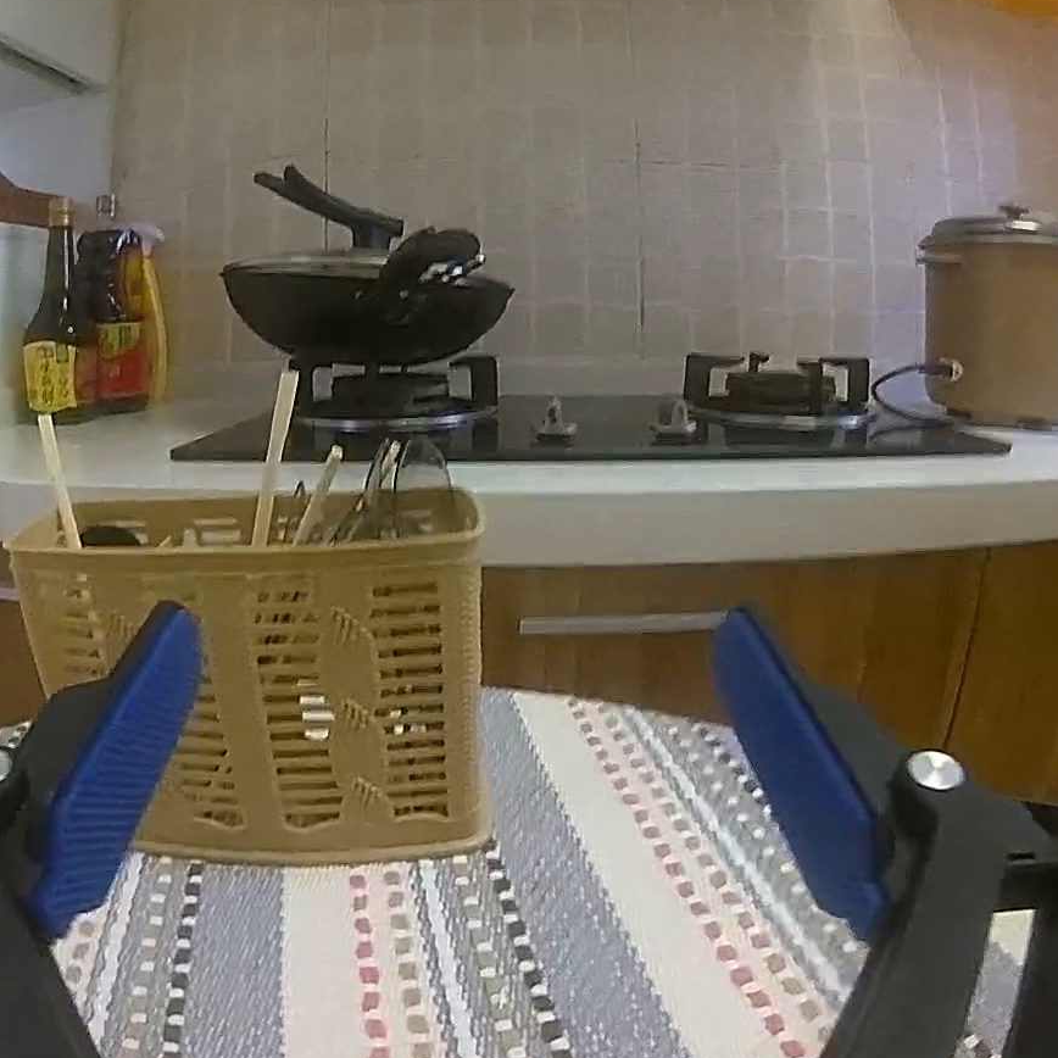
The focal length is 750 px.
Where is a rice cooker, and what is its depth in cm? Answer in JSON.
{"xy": [1017, 327], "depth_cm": 69.5}
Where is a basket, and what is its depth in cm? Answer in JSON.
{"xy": [334, 668], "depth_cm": 26.0}
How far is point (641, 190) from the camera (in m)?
1.023
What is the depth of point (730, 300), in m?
1.035
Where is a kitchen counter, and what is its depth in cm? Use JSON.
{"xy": [590, 497], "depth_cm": 47.5}
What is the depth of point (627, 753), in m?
0.347
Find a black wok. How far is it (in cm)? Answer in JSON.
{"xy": [365, 308], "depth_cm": 66.7}
